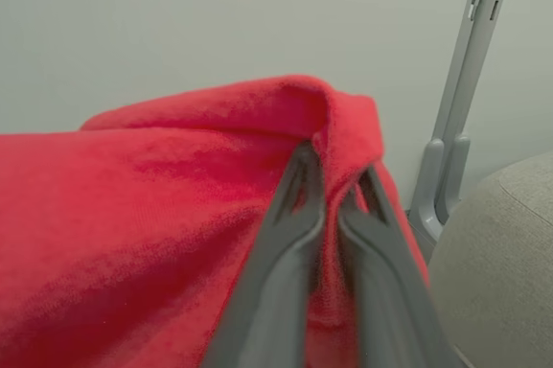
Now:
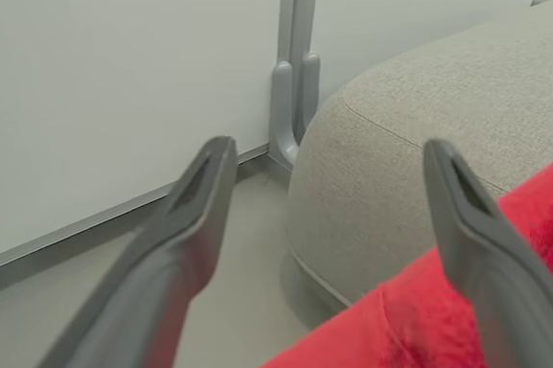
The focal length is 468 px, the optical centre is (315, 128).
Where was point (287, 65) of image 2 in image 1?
[440, 143]
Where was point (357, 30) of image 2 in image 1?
[508, 120]
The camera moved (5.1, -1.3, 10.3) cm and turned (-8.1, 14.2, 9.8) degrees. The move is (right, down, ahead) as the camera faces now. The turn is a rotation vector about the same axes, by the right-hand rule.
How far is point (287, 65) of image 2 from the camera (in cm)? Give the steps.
Match in image 1: (440, 143)
Lens distortion: small
Corrected for the turn = (440, 143) rotated by (8.1, -14.2, -9.8) degrees = (317, 66)
Parallax in x = 317 − 287 = 30 px
Pixels from centre = 317 − 315 = 2 px
Depth = (focal length × move right − pixels from centre × move ahead) ÷ parallax = (468 × 5.1 − 2 × 10.3) ÷ 30 = (2386.8 − 20.6) ÷ 30 = 2366.2 ÷ 30 = 78.9 cm
